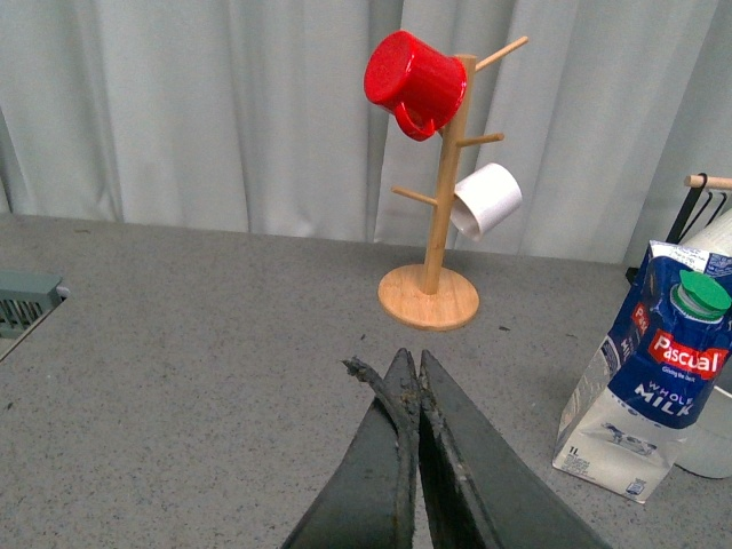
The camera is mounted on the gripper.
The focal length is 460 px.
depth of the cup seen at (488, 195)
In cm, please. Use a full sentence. The depth of the cup seen at (488, 195) is 51.1 cm.
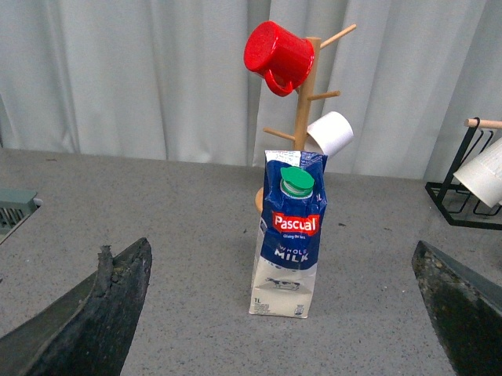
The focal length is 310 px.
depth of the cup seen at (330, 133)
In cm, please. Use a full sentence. The depth of the cup seen at (330, 133) is 50.9 cm.
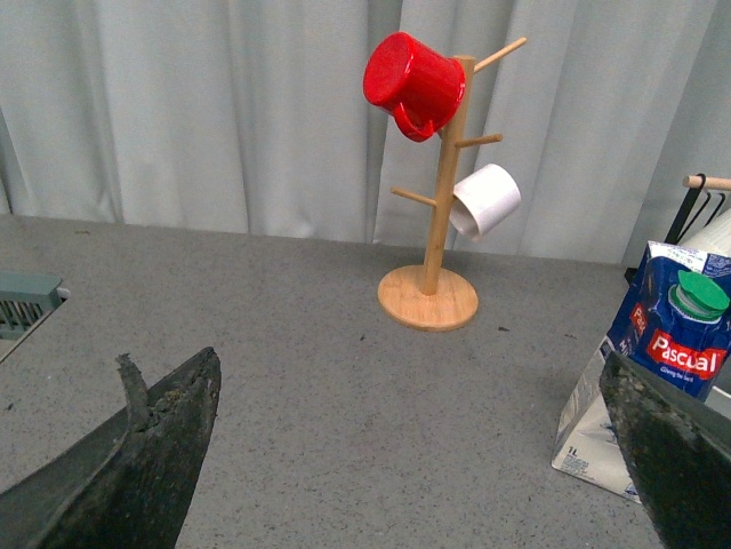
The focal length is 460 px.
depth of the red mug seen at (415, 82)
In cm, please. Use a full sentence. The depth of the red mug seen at (415, 82) is 39.8 cm.
